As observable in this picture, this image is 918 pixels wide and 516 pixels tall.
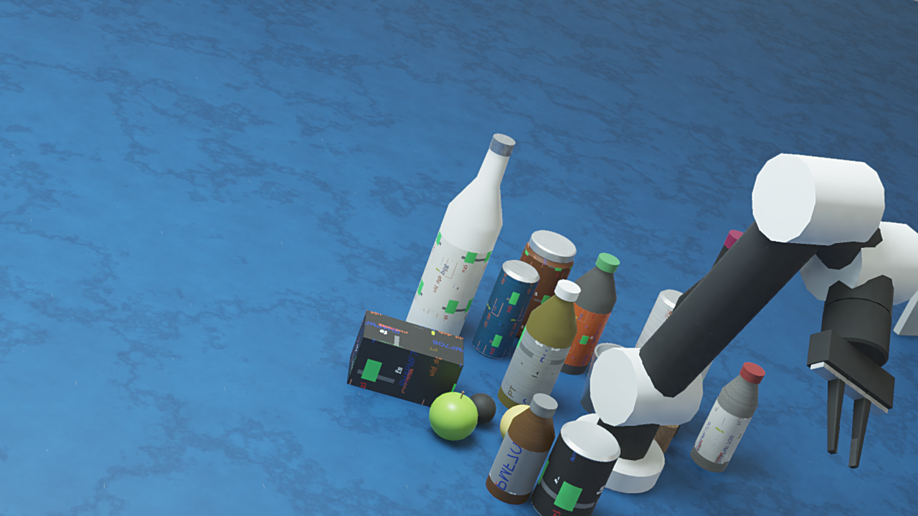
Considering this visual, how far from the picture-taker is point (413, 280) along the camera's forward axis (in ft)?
6.940

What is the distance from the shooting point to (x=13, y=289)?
1.765 metres

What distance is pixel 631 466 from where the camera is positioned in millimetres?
1809

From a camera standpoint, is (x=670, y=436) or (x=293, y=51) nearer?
(x=670, y=436)

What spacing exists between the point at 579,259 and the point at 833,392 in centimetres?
85.2

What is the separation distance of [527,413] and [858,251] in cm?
41.5

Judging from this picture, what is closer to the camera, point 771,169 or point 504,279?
point 771,169

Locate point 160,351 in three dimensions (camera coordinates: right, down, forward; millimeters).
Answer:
(-360, 113, 1752)

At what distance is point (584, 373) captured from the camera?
2044 millimetres

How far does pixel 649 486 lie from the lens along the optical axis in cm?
182.9

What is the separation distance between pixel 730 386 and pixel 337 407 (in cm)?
51.7

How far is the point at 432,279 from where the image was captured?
1.945m

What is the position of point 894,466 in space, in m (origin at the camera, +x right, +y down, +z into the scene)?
(0.633, 0.303, 2.109)

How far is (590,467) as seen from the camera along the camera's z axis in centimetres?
166.6

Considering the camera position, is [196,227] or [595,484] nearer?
[595,484]

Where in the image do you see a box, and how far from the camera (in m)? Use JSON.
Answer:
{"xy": [404, 360], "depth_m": 1.807}

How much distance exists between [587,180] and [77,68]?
0.923 meters

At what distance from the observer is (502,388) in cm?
190.6
